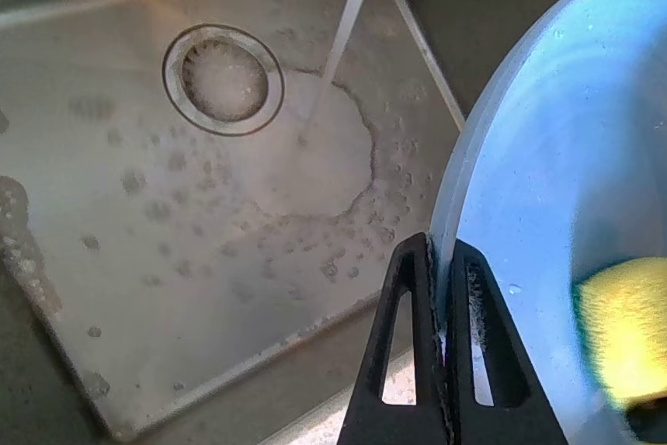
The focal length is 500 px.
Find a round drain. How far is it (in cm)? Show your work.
Position in the image: (224, 79)
Endpoints: (164, 65), (282, 95)
Apparent size = √((282 - 164)² + (95 - 65)²) = 122 px
Real size ≈ 11.3 cm
Depth = focal length · real size / apparent size = 500 · 11.3 / 122 = 46.3 cm
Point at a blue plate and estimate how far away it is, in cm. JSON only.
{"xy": [617, 165], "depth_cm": 18.6}
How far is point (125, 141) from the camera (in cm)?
44.8
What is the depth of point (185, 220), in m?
0.46
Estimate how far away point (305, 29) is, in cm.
53.2
